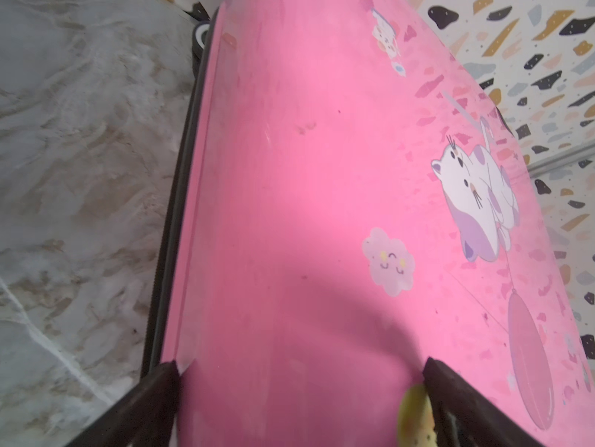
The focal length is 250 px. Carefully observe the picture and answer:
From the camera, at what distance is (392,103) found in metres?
0.159

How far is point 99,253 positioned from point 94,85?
0.166 metres

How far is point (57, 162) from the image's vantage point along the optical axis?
0.233 metres

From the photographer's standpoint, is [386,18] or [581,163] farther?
[581,163]

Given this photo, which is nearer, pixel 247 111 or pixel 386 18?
pixel 247 111

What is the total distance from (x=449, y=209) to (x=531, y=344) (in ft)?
0.368

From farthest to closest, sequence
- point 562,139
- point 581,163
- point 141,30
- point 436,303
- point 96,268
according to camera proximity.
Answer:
point 581,163
point 562,139
point 141,30
point 96,268
point 436,303

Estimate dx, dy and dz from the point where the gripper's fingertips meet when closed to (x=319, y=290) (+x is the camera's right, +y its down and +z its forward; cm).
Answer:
(0.6, -2.9, 0.1)

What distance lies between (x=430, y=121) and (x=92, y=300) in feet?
1.008

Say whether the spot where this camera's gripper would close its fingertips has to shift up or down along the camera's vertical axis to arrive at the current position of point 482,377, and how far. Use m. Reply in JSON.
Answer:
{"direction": "down", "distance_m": 0.025}

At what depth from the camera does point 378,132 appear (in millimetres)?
139

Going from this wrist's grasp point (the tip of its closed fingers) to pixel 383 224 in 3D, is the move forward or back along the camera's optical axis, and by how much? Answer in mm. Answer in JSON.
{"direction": "forward", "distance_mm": 25}

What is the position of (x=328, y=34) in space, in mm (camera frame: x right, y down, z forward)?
(18, -100, 144)

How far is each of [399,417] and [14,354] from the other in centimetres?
26.7

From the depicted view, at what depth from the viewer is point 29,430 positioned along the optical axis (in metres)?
0.181

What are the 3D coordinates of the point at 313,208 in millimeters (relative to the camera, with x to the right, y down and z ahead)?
(7, -5, 101)

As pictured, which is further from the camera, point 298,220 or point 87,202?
point 87,202

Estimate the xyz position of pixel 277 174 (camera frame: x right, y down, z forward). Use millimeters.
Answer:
(-8, -18, 98)

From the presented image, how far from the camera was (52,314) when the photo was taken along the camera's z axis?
0.204 metres

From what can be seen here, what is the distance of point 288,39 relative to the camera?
0.125 m

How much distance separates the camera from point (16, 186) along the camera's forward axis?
214 millimetres

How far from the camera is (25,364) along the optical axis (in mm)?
189

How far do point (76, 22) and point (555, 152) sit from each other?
3.100 feet

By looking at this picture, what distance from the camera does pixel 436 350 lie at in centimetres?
11.8

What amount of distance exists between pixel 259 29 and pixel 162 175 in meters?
0.212

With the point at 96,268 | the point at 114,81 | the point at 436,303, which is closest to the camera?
the point at 436,303

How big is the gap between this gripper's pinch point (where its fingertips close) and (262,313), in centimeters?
3.0
